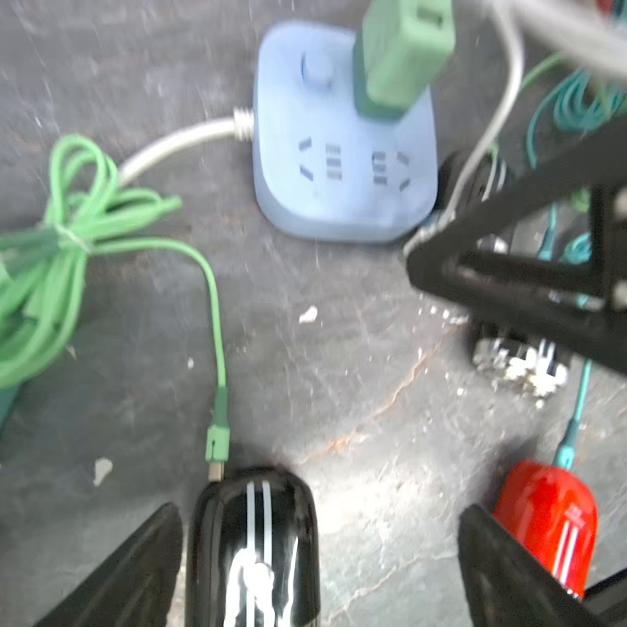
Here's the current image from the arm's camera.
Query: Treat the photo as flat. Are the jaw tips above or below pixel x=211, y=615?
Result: Above.
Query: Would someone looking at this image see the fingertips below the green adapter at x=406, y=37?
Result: Yes.
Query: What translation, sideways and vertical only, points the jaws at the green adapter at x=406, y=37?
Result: 3.4 centimetres to the right, 11.8 centimetres up.
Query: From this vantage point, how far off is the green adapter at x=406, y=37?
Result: 14.1 centimetres.
